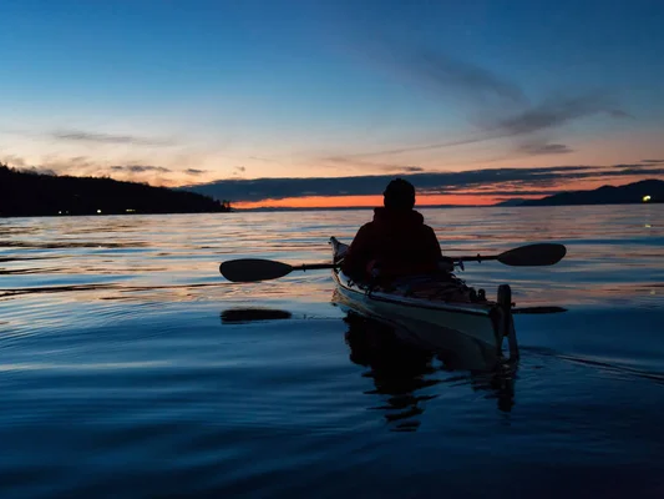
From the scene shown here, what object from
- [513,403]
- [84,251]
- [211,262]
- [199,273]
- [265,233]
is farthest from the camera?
[265,233]

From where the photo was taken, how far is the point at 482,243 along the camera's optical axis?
2923cm

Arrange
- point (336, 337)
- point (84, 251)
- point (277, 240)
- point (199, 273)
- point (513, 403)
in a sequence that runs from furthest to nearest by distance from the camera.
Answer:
point (277, 240), point (84, 251), point (199, 273), point (336, 337), point (513, 403)

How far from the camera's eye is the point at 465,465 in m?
3.88

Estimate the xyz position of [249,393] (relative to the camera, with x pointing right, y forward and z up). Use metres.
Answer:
(-0.84, 5.66, -1.47)

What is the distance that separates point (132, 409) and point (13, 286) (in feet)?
36.3

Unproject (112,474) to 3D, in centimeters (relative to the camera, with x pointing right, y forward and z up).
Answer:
(-151, 381, -155)

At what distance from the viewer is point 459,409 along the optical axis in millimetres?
5030

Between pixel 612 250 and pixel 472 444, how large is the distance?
21834 mm

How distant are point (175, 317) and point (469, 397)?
6.51 m

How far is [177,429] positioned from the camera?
4.63m

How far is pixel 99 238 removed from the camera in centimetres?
3995

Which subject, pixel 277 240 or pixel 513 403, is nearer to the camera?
pixel 513 403

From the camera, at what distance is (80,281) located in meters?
15.3

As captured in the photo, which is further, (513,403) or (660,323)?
(660,323)

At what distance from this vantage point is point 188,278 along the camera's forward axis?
16.3m

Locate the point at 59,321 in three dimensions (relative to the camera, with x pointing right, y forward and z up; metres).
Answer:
(-4.85, 9.78, -1.27)

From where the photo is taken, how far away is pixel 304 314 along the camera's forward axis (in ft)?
35.6

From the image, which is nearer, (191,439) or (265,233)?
(191,439)

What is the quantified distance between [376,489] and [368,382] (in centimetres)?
250

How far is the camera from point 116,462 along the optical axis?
4.01 metres

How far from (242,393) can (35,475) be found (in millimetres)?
2178

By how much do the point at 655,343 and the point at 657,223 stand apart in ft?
153
